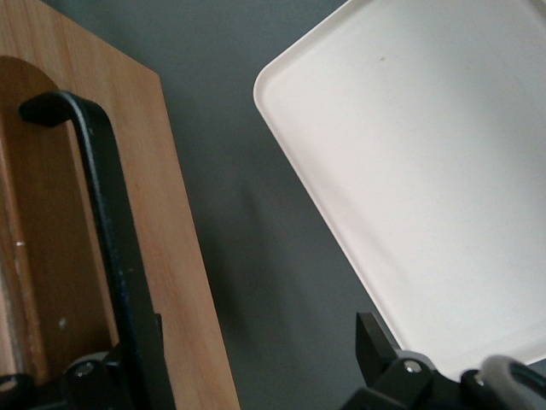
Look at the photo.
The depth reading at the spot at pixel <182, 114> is 413 mm.
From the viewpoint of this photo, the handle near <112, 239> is 111 mm away.
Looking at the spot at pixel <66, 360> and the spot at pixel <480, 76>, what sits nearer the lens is the spot at pixel <66, 360>.
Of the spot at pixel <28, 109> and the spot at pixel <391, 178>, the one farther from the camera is the spot at pixel <391, 178>.
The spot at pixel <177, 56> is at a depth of 416 mm.
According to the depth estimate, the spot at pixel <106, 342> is 137 mm from the camera.
